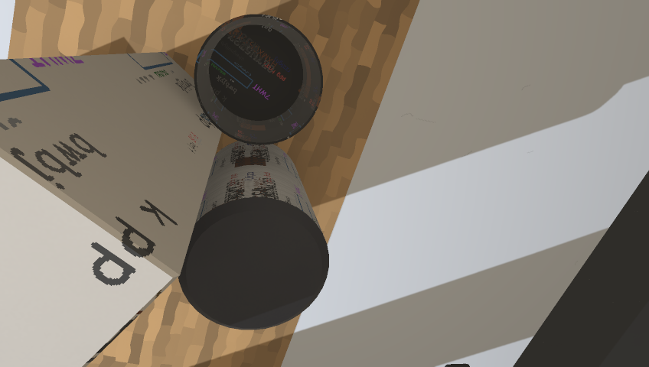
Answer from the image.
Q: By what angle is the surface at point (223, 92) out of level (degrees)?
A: 0
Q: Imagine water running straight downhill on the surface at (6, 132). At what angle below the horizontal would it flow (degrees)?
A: 90
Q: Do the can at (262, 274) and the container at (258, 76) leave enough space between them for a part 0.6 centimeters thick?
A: yes
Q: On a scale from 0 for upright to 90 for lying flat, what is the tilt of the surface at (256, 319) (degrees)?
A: 90
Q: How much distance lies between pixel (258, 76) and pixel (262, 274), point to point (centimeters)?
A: 13.7
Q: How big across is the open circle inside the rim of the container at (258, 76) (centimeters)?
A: 6.0
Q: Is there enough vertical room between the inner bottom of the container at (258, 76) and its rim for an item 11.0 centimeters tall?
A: no
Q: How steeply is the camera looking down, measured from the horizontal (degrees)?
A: 68
